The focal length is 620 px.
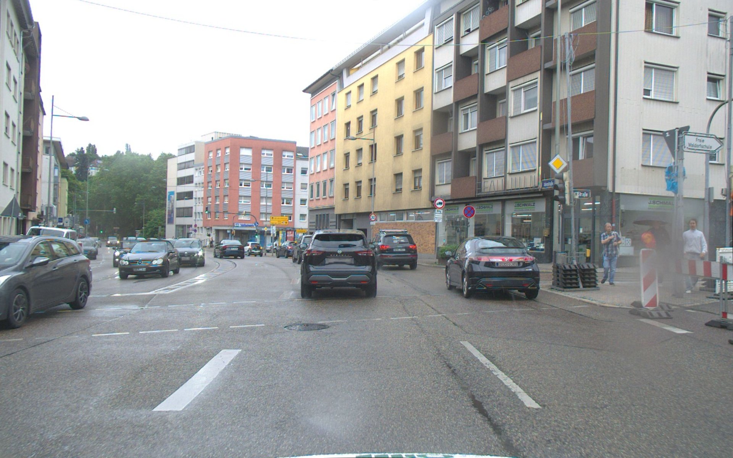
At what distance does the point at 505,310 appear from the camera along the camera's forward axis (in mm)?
12112

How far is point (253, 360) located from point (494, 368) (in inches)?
112

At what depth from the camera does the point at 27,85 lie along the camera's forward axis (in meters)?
51.9

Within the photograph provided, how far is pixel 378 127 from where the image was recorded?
5108cm

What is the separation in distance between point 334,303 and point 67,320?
5303 millimetres

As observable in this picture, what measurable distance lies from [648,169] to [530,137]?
604 centimetres

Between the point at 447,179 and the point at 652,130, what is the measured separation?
14738 millimetres

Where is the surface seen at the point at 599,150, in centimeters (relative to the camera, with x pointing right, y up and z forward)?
(1001, 316, 2717)

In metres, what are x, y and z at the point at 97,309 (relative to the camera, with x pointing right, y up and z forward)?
(-5.57, -1.63, 12.51)

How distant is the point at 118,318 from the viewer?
11269mm

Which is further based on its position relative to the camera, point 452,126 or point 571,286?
point 452,126

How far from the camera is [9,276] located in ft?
32.2

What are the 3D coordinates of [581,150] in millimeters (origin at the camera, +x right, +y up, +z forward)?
(9909, 3359, 29275)

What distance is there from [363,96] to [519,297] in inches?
1684

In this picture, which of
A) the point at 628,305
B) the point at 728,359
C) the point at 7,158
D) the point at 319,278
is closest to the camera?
the point at 728,359

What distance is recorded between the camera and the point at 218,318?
11.1 metres

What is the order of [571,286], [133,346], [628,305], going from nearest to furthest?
[133,346] < [628,305] < [571,286]

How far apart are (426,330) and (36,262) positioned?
22.2 ft

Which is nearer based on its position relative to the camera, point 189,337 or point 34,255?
point 189,337

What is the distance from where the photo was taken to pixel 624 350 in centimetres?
801

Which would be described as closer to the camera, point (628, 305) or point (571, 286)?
point (628, 305)

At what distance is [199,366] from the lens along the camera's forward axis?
7.10 meters

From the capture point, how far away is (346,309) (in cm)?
1250
